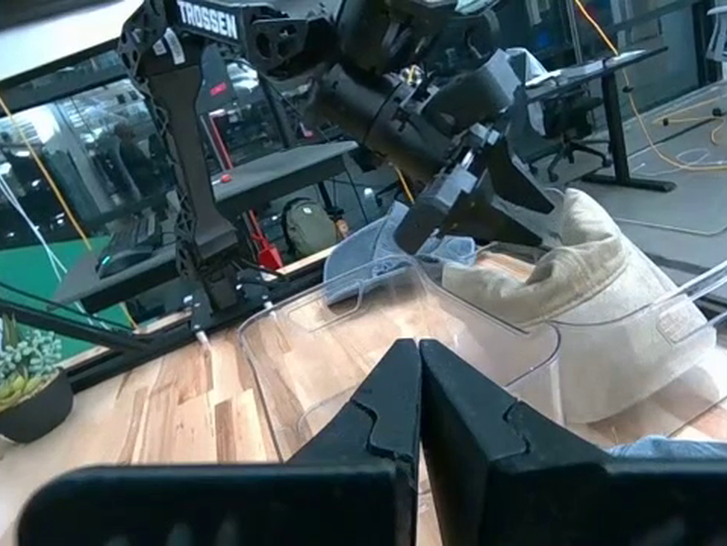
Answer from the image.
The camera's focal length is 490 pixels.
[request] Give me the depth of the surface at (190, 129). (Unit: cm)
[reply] The camera sees the surface at (190, 129) at a depth of 60.2 cm.
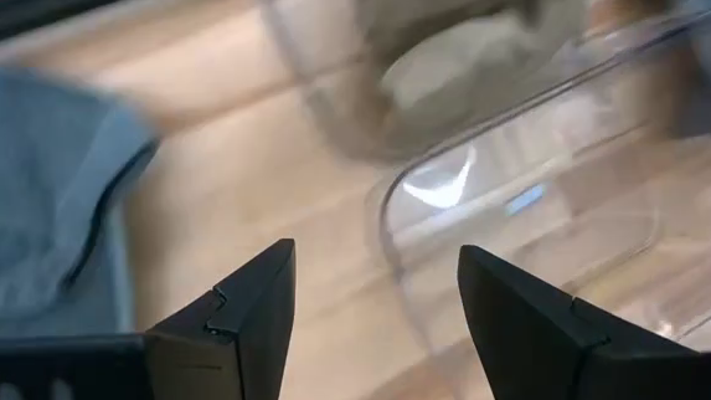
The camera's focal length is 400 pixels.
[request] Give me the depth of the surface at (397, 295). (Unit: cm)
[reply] The camera sees the surface at (397, 295) at a depth of 29.9 cm.
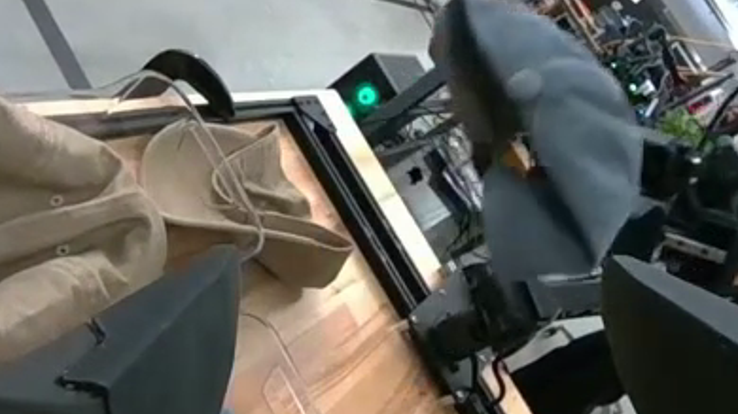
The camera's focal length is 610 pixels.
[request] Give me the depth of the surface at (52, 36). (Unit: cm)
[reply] The camera sees the surface at (52, 36) at a depth of 180.0 cm.
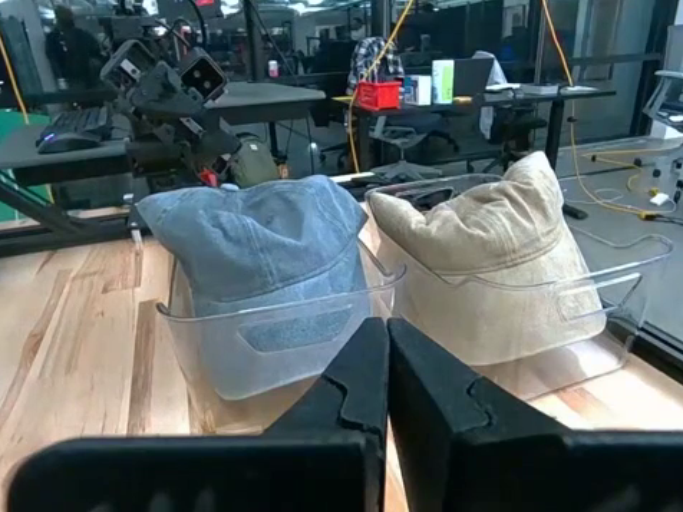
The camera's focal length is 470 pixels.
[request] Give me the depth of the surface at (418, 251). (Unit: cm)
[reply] The camera sees the surface at (418, 251) at a depth of 39.8 cm.
